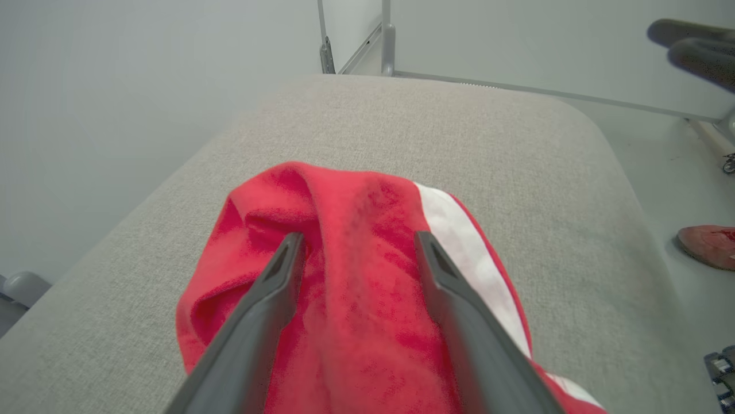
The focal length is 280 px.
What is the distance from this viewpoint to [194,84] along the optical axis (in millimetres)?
579

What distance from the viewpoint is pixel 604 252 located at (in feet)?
0.683

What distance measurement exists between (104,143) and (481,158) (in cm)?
57.8

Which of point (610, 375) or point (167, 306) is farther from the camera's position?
point (167, 306)

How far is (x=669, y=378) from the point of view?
0.154 meters

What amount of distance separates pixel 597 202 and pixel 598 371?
150mm

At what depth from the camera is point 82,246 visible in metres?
0.440

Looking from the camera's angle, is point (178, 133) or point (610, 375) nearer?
point (610, 375)

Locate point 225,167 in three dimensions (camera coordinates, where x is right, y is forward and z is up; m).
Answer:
(-0.152, 0.297, 0.057)

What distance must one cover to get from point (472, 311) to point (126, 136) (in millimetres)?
629

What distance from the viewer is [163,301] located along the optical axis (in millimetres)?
189

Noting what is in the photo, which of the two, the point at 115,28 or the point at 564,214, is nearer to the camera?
the point at 564,214

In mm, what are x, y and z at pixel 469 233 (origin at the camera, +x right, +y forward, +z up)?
(48, 133, -6)

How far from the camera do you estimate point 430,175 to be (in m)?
0.262

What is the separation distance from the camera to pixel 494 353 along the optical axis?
0.198ft

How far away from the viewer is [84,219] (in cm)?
43.8

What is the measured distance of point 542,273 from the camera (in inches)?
7.58

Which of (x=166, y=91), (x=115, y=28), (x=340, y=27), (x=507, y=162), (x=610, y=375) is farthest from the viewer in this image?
(x=340, y=27)

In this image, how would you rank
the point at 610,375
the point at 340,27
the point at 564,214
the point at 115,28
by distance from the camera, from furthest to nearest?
the point at 340,27 → the point at 115,28 → the point at 564,214 → the point at 610,375

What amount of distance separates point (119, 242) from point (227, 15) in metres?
0.614

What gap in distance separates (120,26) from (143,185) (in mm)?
266

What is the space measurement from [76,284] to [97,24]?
43.4 cm

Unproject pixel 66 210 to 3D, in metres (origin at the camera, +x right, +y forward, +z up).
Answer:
(-0.469, 0.411, 0.016)
